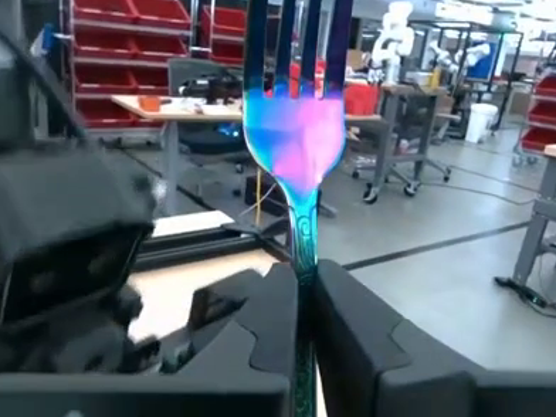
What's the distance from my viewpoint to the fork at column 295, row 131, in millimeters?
108 millimeters
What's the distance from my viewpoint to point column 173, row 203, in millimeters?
3216 millimeters
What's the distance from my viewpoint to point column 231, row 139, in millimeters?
3574 millimeters
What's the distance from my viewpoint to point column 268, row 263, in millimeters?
734 millimeters
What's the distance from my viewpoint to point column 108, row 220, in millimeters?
139 millimeters
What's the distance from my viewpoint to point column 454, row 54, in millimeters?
5161 millimeters
